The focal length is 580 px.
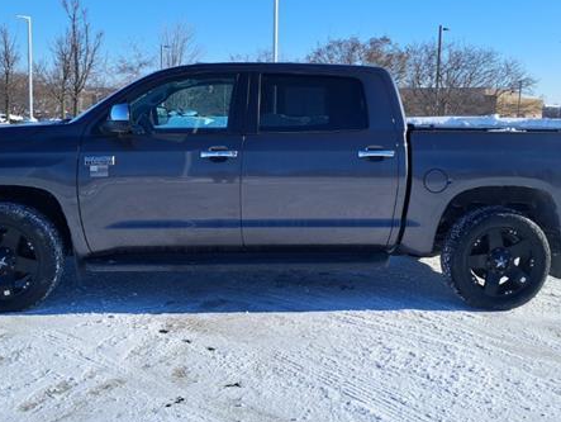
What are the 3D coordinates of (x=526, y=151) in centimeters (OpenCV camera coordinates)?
(186, -45, 438)

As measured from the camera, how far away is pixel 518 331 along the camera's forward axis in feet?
13.5

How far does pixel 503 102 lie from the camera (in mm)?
44379

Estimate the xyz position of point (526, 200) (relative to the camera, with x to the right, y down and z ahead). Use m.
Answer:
(1.93, -0.08, 4.58)

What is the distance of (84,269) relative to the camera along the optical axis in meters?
4.92

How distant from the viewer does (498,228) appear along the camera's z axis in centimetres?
445

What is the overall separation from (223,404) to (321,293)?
186 cm

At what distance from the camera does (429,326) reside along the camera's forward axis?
417cm

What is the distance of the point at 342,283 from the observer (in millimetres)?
5121

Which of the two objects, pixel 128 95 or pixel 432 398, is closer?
pixel 432 398

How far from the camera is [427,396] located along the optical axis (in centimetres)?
320

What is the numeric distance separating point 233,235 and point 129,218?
0.79 metres

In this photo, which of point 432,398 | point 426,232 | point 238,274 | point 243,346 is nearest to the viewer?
point 432,398

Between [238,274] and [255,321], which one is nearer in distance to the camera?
[255,321]

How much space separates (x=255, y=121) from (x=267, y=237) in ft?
2.95

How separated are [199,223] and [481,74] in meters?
36.1

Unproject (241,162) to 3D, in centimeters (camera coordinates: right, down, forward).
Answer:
(-29, -36, 428)

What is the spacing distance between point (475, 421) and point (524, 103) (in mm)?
54418

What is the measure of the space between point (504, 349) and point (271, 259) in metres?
1.73

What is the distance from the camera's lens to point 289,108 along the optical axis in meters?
4.44

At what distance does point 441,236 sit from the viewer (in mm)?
4699

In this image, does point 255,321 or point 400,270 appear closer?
point 255,321

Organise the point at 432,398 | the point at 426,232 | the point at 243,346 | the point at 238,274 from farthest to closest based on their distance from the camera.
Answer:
the point at 238,274 > the point at 426,232 > the point at 243,346 > the point at 432,398
